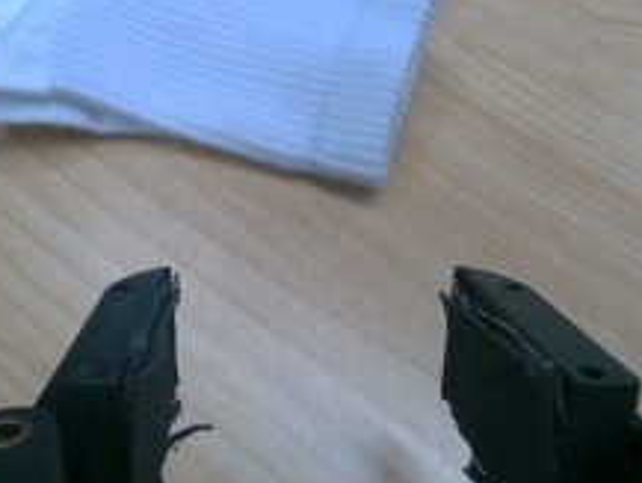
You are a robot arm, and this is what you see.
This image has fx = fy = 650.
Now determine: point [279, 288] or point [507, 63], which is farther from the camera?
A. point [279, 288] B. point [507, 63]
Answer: B
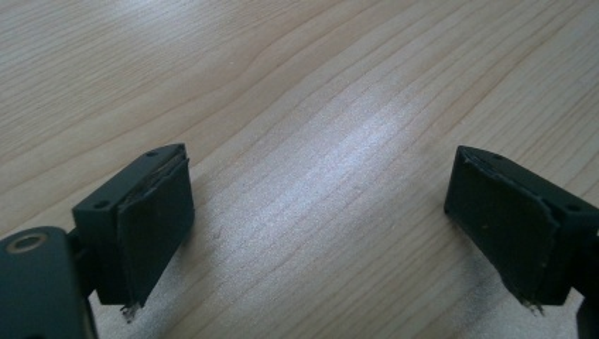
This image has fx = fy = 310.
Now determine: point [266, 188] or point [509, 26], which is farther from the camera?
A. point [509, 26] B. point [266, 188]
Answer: A
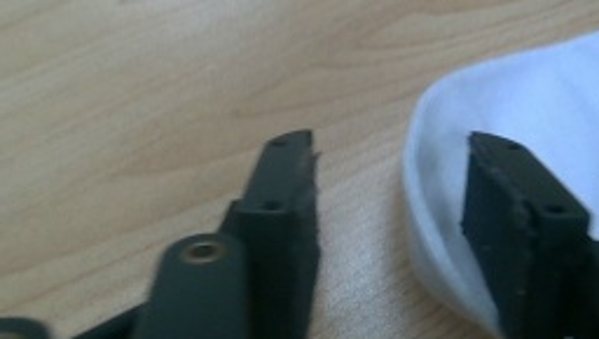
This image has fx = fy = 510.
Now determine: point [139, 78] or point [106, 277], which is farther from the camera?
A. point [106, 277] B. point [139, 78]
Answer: B
